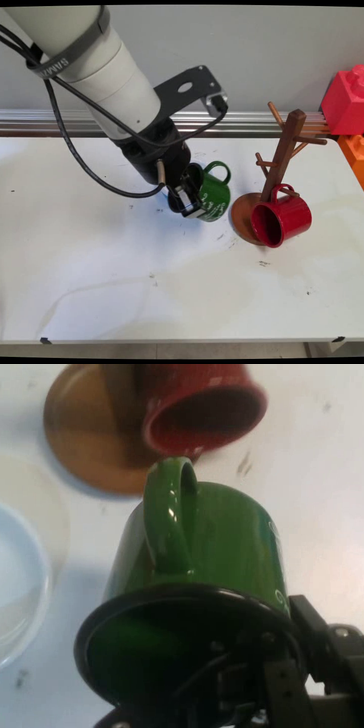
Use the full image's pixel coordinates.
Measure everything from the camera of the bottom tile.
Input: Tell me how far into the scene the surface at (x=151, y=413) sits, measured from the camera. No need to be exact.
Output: 34 cm
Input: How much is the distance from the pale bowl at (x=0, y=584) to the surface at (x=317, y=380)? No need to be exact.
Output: 35 cm
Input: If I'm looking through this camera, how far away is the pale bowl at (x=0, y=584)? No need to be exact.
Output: 40 cm
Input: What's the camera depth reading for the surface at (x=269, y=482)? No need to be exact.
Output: 42 cm
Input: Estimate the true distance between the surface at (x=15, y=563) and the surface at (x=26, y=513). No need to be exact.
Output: 4 cm
